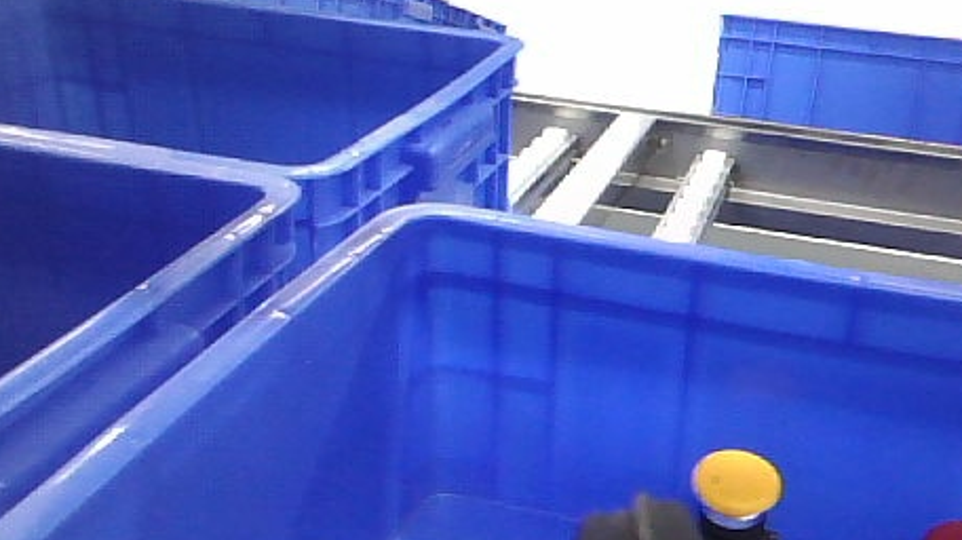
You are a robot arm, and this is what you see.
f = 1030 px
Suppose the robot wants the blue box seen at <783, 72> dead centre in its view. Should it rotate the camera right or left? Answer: Right
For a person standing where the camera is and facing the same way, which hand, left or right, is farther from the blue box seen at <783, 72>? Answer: Left
